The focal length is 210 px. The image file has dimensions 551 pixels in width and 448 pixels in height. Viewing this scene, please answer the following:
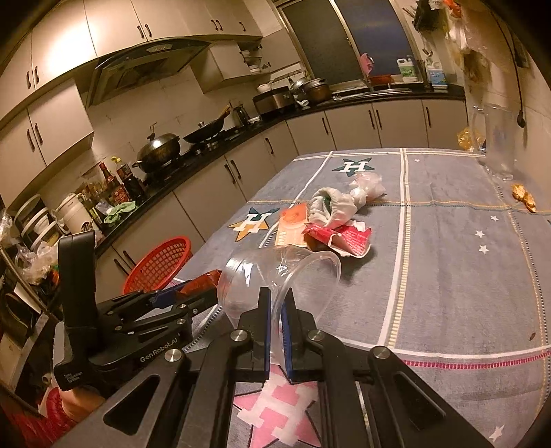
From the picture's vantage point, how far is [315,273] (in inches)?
7.35

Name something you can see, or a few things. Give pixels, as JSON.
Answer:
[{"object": "clear plastic cup", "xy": [279, 272]}]

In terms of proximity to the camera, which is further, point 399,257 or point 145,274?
point 145,274

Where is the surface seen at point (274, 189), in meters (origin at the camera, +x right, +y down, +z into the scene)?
(0.008, -0.117, 0.500)

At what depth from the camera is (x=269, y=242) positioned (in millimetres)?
336

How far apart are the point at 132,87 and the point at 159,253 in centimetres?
141.3

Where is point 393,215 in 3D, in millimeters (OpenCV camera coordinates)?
(184, -34, 281)

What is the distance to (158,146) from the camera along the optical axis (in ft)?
3.262

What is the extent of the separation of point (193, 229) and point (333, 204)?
906 mm

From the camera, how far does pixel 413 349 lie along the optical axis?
138 millimetres

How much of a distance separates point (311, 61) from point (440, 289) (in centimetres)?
226.2

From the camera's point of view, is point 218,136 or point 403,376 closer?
point 403,376

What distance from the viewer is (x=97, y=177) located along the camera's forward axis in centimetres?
95.9

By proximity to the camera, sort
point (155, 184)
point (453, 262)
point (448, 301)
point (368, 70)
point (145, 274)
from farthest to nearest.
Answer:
point (368, 70), point (155, 184), point (145, 274), point (453, 262), point (448, 301)

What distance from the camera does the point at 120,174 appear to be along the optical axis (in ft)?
2.854

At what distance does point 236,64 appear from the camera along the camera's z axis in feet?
4.448

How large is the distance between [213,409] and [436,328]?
200mm

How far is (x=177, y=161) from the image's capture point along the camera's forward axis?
1.161 m
